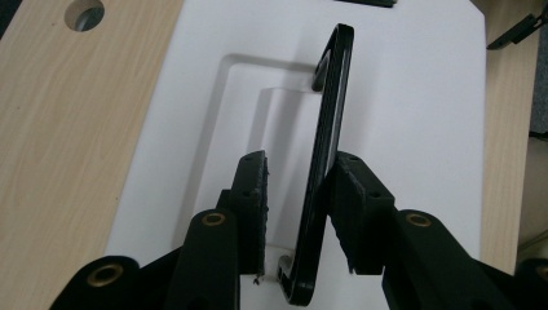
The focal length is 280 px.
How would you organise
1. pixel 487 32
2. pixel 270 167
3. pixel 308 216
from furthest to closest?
pixel 487 32 → pixel 270 167 → pixel 308 216

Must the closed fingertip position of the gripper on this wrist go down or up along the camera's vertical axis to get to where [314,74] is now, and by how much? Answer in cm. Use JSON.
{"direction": "up", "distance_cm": 5.2}

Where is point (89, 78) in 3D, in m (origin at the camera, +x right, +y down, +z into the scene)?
(-0.213, -0.089, 0.324)

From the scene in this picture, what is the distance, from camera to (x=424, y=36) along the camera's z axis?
0.16 metres

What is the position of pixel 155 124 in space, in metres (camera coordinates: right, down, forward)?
(-0.064, -0.016, 0.153)

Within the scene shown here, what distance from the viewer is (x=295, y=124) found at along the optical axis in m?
0.15

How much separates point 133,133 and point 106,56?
107mm

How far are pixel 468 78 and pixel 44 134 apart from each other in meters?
0.40

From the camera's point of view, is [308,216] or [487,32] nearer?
[308,216]

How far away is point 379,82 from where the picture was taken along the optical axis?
0.16m

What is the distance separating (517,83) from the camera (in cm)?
29.4

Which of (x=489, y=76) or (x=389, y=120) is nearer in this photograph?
(x=389, y=120)

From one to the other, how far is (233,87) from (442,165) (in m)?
0.12

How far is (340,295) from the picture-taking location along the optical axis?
4.67 inches

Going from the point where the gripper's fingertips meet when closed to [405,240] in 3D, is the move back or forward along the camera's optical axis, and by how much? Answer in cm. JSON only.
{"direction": "back", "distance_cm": 4.8}

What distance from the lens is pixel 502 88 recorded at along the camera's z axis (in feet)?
0.96

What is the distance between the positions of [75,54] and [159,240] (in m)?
0.31

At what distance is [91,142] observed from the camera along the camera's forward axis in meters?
0.30

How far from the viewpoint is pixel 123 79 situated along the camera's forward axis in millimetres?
321

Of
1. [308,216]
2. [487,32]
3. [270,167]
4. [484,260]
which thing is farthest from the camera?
[487,32]

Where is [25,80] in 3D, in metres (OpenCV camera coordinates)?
(-0.291, -0.087, 0.326)

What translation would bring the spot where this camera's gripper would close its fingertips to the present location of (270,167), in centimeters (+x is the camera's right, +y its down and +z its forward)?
(-1.2, 0.0, 3.0)

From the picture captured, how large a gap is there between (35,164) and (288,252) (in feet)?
1.06

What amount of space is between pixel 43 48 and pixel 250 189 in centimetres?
39.8

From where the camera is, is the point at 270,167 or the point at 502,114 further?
the point at 502,114

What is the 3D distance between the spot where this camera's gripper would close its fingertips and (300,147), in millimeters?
35

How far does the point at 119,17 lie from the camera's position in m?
0.34
